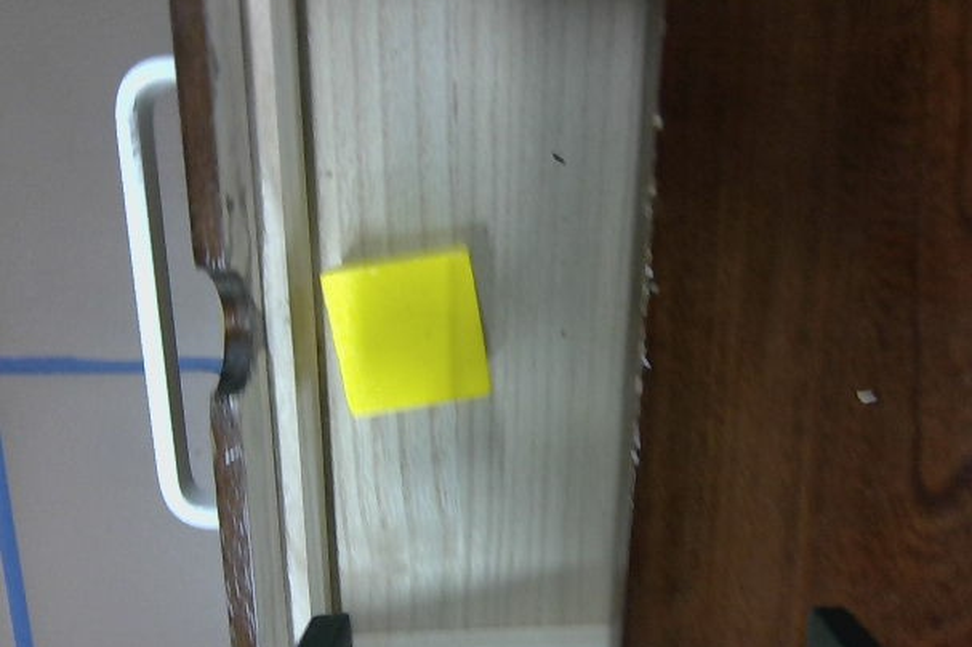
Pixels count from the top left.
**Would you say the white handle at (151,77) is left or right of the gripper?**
Pretty sure it's left.

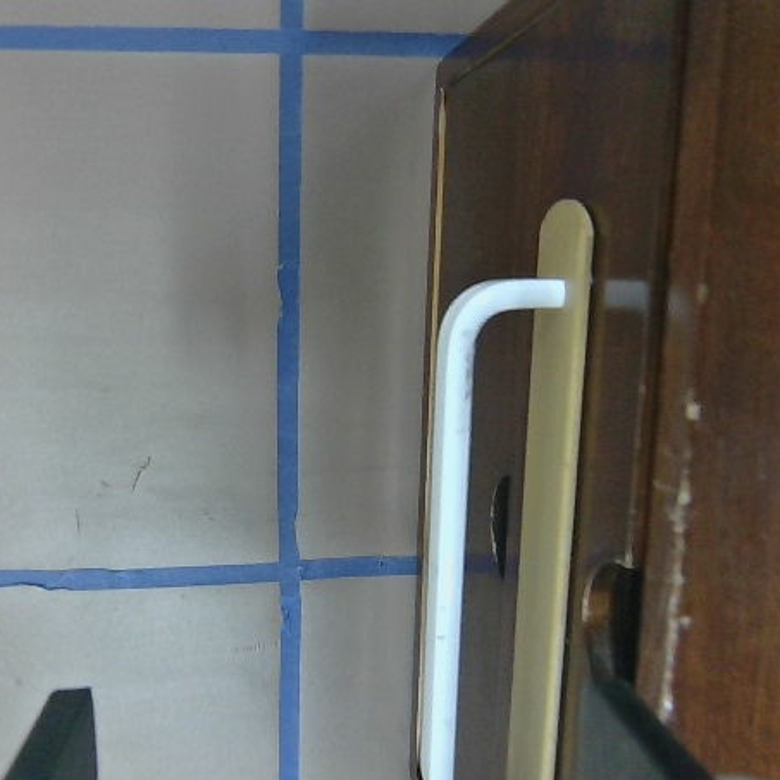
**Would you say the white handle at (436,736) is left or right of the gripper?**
Pretty sure it's right.

